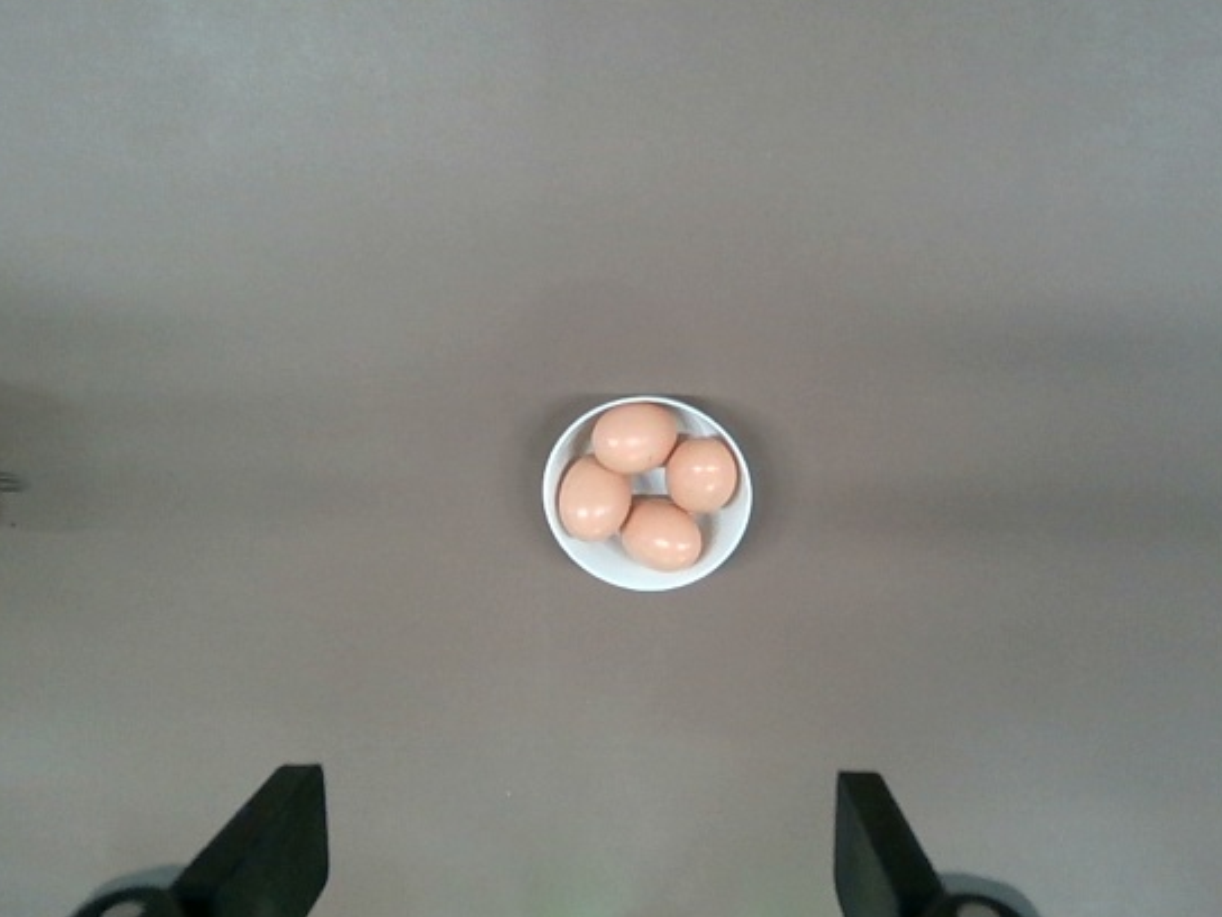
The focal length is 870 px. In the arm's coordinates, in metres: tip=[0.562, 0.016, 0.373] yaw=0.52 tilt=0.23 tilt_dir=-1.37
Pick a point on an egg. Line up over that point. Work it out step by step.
Egg: at (632, 437)
Going straight down, the gripper lands at: (666, 366)
Gap right in the image: about -0.017 m
Gap up in the image: about -0.027 m
Image right, in the arm's axes = (cos(yaw), sin(yaw)) = (cos(0.52), sin(0.52)) = (0.868, 0.497)
Image up, in the arm's axes = (-sin(yaw), cos(yaw)) = (-0.497, 0.868)
Move = gap right * image right + gap up * image up = -0.017 * (0.868, 0.497) + (-0.027) * (-0.497, 0.868) = (-0.001, -0.032) m
Target = tip + move = (0.562, 0.016) + (-0.001, -0.032) = (0.561, -0.016) m
Distance to move = sqrt((-0.001)^2 + (-0.032)^2) = 0.032 m
Lined up already (within 0.02 m)? 0.032 >= 0.02, so no
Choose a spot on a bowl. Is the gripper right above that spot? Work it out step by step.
Bowl: at (607, 560)
Going straight down, the gripper lands at: (666, 366)
Gap right in the image: about -0.033 m
Gap up in the image: about -0.109 m
Image right, in the arm's axes = (cos(yaw), sin(yaw)) = (cos(0.52), sin(0.52)) = (0.868, 0.497)
Image up, in the arm's axes = (-sin(yaw), cos(yaw)) = (-0.497, 0.868)
Move = gap right * image right + gap up * image up = -0.033 * (0.868, 0.497) + (-0.109) * (-0.497, 0.868) = (0.026, -0.111) m
Target = tip + move = (0.562, 0.016) + (0.026, -0.111) = (0.588, -0.095) m
Distance to move = sqrt(0.026^2 + (-0.111)^2) = 0.114 m
Lined up (within 0.02 m)? 0.114 >= 0.02, so no
